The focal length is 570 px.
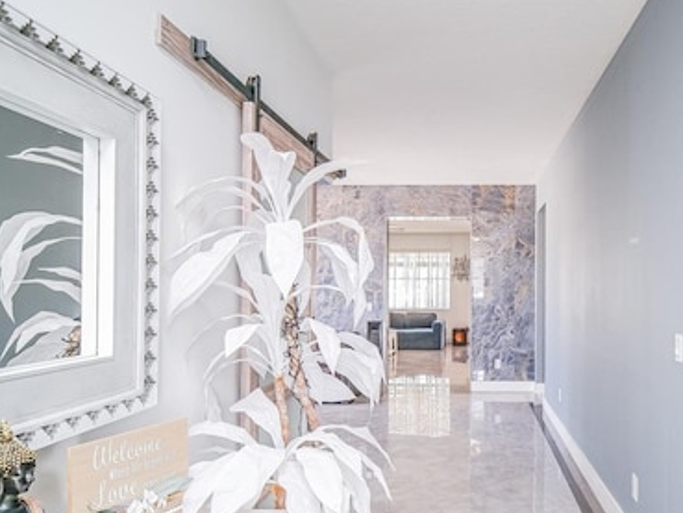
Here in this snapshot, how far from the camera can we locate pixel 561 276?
5195mm

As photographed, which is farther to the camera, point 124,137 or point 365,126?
point 365,126

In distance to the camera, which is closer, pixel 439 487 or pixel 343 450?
pixel 343 450

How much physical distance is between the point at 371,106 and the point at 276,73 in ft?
5.69

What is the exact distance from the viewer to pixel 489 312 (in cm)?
744

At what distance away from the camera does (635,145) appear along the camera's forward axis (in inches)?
109

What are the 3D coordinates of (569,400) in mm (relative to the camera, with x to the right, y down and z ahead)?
(1976, 1253, 4616)

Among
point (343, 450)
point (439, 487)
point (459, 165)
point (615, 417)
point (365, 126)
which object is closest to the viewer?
point (343, 450)

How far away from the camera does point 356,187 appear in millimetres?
7983

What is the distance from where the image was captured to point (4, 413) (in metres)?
1.14

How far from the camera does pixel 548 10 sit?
274 cm

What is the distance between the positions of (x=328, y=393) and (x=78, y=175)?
0.94m

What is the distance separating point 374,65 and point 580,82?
4.49 feet

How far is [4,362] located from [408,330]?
11.9 m

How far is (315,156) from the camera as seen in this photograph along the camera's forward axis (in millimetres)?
3188

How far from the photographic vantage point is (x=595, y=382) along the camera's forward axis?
3607 millimetres

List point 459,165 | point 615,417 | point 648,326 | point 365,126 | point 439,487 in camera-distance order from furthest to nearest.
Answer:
point 459,165 > point 365,126 > point 439,487 > point 615,417 > point 648,326

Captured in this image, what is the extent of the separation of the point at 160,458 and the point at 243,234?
0.59 meters

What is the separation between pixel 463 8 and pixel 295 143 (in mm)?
1044

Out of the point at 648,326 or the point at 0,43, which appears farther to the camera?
the point at 648,326

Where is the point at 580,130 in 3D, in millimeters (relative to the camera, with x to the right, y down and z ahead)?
(1858, -982, 4244)

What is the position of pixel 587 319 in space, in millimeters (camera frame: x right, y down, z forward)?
(1805, 457, 3912)

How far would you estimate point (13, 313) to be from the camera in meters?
1.21
